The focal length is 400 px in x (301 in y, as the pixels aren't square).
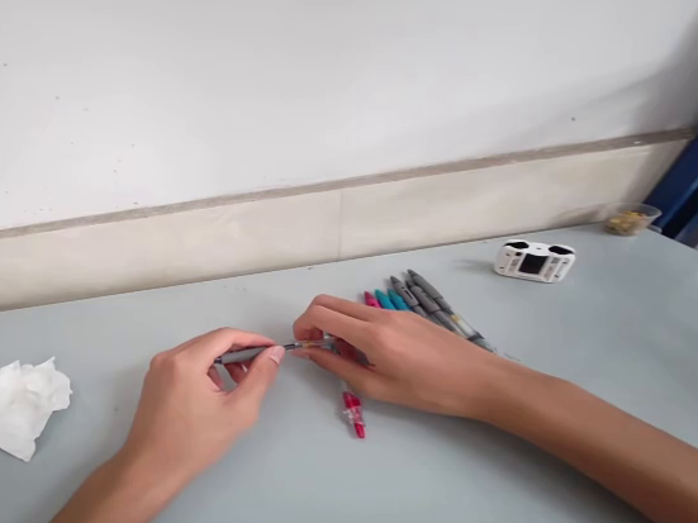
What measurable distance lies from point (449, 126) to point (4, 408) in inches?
20.89

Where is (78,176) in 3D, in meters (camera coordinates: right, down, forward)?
(-0.257, -0.111, 0.330)

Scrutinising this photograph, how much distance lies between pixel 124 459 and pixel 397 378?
195 mm

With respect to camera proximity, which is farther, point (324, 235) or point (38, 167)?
point (324, 235)

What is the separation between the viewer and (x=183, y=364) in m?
0.261

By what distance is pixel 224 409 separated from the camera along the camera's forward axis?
0.270 m

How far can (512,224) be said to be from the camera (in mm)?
561

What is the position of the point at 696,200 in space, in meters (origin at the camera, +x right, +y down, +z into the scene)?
(0.330, -0.089, 0.575)

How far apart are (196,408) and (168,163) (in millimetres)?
282

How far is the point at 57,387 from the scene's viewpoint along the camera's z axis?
1.014 feet

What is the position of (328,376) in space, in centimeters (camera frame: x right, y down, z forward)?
(-2.0, 12.5, 36.2)

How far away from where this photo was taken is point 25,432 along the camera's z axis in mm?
272

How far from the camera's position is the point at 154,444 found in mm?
245

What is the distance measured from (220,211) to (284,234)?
83 mm

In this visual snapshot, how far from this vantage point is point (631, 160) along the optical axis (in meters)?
0.531

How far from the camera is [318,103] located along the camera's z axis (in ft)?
1.186

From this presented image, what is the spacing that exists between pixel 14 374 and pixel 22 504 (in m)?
0.126

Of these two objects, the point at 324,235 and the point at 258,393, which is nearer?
the point at 258,393

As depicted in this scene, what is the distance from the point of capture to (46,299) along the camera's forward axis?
17.26 inches

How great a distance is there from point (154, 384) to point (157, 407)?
0.81 inches
